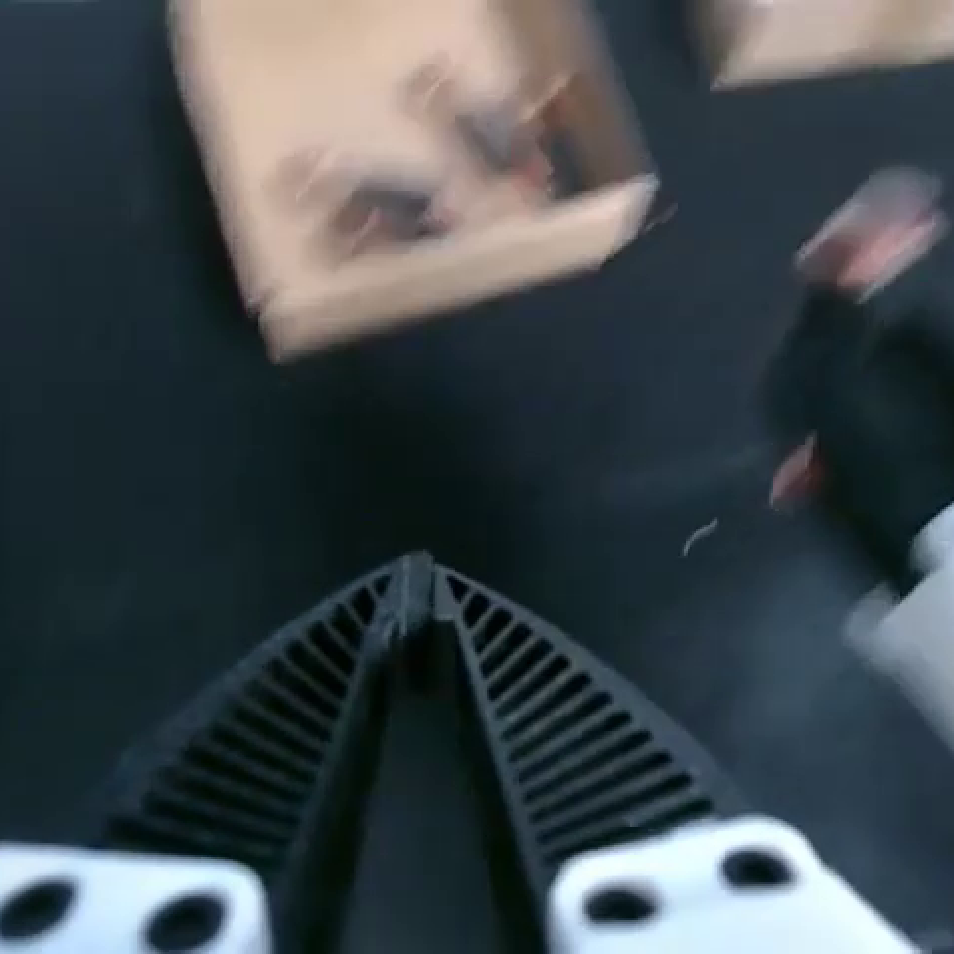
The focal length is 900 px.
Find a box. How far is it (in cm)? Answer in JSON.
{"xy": [462, 279], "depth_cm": 36.6}
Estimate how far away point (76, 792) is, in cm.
31.9
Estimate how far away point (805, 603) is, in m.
0.353
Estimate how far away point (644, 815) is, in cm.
8.4
